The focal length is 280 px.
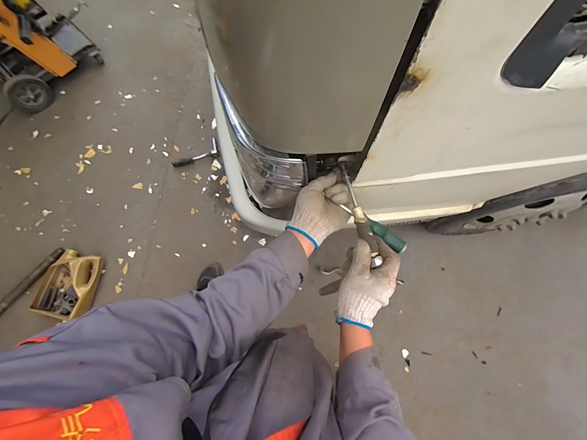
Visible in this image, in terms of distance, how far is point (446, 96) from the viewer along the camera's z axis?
11.59 inches

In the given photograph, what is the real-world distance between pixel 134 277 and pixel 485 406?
1686 mm

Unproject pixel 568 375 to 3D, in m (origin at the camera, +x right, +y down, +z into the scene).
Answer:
(1.259, 0.713, 1.292)

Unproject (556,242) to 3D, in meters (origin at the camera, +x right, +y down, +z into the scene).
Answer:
(1.286, 0.110, 1.380)

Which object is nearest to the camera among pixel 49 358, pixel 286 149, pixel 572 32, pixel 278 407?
pixel 49 358

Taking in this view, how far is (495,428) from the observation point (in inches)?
47.28

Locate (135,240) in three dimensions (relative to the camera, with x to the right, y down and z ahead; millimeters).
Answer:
(-773, 99, 1377)

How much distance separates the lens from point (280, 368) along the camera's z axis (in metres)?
0.39

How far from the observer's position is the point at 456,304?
4.381ft

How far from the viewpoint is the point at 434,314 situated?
1.31 m

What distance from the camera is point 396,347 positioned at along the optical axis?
4.168 ft

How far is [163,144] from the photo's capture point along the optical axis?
1518 mm

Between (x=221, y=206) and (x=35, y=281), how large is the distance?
89.9 cm

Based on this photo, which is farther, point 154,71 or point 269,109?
point 154,71

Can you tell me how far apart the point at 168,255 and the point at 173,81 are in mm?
1033

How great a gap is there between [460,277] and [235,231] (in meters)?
1.12

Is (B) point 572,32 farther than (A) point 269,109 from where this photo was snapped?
No

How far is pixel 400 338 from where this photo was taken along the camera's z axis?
128.3 centimetres

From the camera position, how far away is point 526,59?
263mm

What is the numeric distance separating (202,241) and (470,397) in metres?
1.41

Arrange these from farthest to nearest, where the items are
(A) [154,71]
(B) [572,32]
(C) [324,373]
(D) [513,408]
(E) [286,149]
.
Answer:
(A) [154,71], (D) [513,408], (E) [286,149], (C) [324,373], (B) [572,32]

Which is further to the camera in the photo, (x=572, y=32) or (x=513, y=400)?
(x=513, y=400)

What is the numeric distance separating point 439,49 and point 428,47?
0.01 metres
